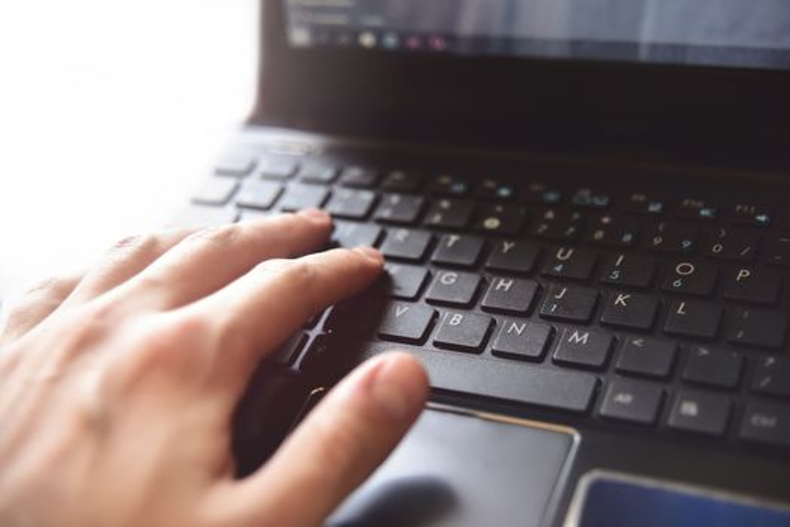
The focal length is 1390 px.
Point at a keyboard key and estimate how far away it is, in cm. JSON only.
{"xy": [504, 378], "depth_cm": 42.5}
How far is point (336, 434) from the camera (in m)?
0.382
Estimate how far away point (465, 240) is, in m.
0.481
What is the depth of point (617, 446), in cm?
40.1
